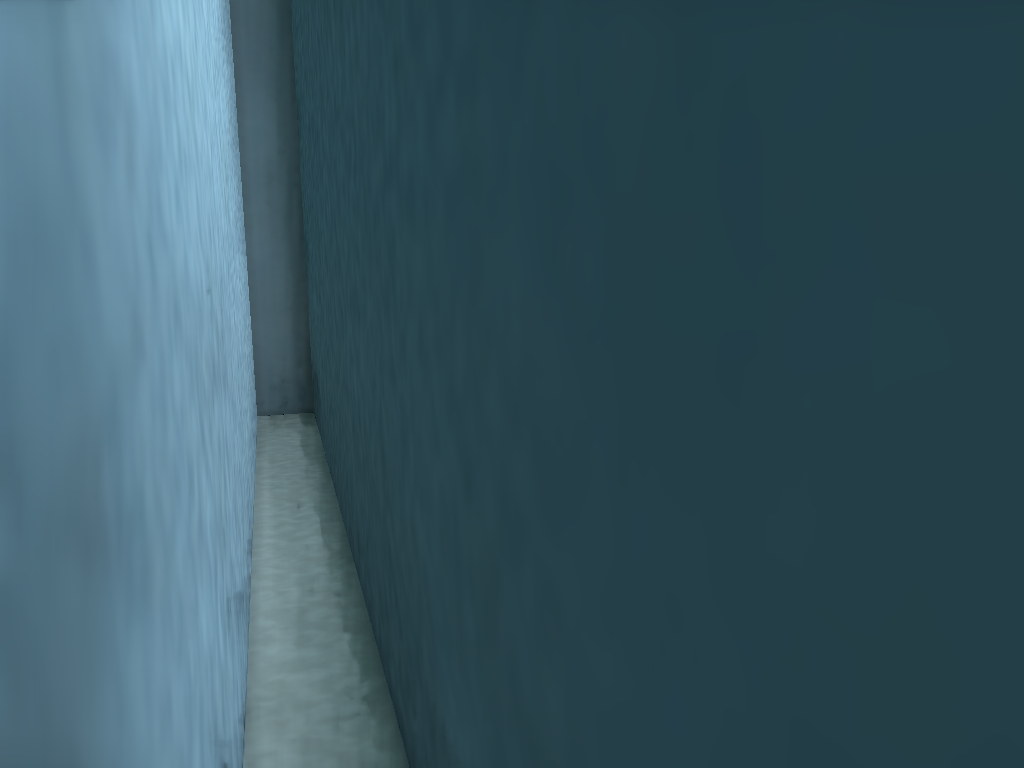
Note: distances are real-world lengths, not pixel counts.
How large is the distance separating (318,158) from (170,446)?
206.0 cm

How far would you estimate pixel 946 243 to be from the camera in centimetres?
22.7

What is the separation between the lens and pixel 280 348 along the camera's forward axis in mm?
4026

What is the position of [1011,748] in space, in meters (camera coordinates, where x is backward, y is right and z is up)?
(-0.216, 0.115, -0.084)

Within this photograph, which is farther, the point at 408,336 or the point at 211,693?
the point at 408,336

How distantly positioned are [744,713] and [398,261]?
902 millimetres

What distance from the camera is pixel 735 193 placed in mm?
326

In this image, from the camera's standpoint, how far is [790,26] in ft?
0.939

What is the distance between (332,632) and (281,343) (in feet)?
7.723

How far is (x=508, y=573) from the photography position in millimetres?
696

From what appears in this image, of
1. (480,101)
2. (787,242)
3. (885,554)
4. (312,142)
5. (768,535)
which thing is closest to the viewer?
(885,554)

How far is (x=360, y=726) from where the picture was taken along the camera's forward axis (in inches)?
59.13

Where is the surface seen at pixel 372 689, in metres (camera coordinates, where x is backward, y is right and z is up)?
(-1.622, -0.240, -0.526)

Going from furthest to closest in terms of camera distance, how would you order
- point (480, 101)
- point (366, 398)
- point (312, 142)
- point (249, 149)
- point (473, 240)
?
point (249, 149)
point (312, 142)
point (366, 398)
point (473, 240)
point (480, 101)

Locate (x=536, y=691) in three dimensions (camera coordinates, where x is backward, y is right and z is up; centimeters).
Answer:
(-63.7, 1.7, -20.8)

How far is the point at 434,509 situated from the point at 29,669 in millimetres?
720

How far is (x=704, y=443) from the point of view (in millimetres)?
362

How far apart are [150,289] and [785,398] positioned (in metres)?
0.511

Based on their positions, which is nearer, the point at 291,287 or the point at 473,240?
the point at 473,240

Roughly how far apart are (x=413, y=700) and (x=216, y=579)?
0.348 m

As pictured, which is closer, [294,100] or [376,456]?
[376,456]

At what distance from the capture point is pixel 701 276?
0.356 metres

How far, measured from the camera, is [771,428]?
0.312m
